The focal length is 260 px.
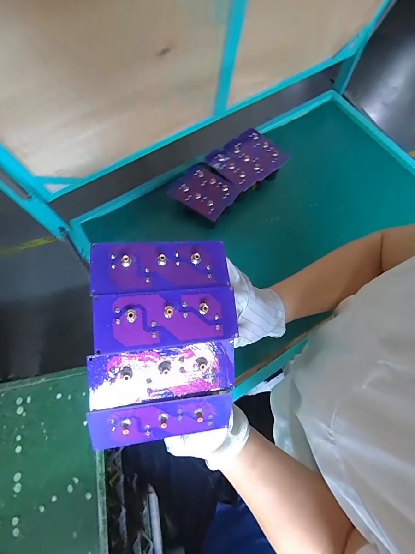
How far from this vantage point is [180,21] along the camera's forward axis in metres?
0.423

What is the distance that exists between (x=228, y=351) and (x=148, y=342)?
80 millimetres

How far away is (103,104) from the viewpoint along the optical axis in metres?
0.452

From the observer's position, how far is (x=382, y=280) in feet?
0.863

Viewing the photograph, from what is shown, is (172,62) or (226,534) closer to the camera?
(172,62)

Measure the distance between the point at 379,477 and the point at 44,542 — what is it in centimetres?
87.2

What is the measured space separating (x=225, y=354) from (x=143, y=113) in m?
0.521

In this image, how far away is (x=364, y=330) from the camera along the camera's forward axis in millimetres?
234

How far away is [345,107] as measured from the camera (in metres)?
0.762

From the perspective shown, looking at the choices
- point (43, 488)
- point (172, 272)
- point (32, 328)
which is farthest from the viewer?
point (32, 328)

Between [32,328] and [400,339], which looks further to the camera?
[32,328]

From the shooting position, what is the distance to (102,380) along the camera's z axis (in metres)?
0.234

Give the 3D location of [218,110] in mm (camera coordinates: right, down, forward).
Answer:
(25, -378, 585)

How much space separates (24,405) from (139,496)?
0.531 metres

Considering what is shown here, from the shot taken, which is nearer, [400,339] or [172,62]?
[400,339]

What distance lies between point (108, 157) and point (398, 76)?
259.5cm

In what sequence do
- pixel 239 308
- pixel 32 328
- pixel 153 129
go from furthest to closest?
pixel 32 328, pixel 153 129, pixel 239 308

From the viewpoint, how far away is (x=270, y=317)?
318 mm

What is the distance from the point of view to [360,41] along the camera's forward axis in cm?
63.4

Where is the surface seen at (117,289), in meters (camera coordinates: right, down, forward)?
(-0.086, 0.012, 0.247)

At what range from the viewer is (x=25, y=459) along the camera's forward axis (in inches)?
27.54

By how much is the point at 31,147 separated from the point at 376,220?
33.57 inches

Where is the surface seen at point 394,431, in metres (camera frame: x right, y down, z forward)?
(0.128, 0.105, 0.175)
